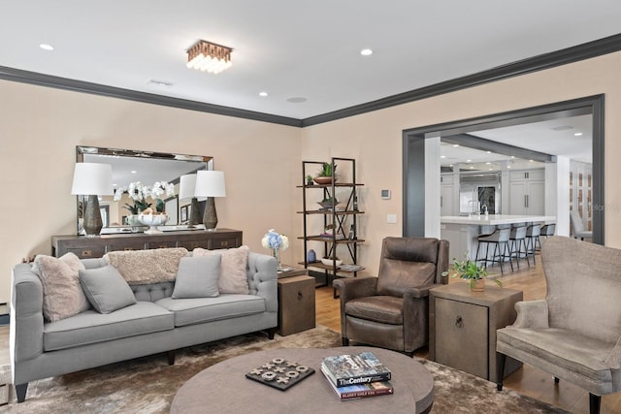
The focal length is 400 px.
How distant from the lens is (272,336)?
3633 millimetres

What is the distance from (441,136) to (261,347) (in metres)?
3.36

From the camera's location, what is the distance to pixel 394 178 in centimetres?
519

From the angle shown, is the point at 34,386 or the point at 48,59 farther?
the point at 48,59

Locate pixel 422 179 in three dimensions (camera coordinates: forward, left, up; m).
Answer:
(5.18, -1.46, 0.35)

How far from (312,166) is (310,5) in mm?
3719

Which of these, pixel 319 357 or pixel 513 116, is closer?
pixel 319 357

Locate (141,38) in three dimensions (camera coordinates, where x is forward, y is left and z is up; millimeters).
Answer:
(3309, 1411, 1407)

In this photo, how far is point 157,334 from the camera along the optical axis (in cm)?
300

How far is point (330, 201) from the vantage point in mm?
5555

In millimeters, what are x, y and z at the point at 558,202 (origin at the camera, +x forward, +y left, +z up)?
(9719, -6067, 119)

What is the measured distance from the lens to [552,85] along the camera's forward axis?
3.71 m

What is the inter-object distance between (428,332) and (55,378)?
2.84m

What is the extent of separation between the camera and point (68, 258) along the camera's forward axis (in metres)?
3.12

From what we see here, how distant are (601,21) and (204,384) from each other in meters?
3.69

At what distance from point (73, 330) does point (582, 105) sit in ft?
14.6

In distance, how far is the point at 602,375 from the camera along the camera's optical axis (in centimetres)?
205

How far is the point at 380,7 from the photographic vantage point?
9.23ft

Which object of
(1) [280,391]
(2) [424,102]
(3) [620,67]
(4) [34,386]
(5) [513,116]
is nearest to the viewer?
(1) [280,391]

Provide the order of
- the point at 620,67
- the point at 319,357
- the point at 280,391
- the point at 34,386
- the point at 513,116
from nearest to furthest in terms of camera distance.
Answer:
the point at 280,391
the point at 319,357
the point at 34,386
the point at 620,67
the point at 513,116

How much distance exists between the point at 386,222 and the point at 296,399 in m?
3.77

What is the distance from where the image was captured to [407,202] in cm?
501
